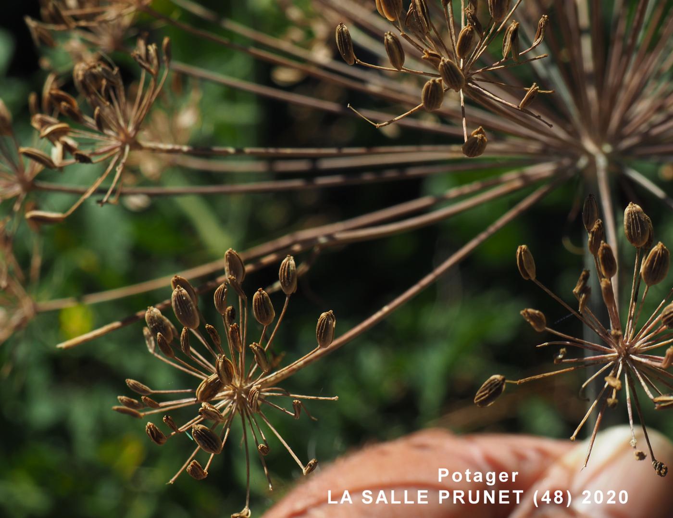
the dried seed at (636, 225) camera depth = 9.8 centimetres
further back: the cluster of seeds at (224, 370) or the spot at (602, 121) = the spot at (602, 121)
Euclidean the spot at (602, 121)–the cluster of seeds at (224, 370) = 6.2 centimetres
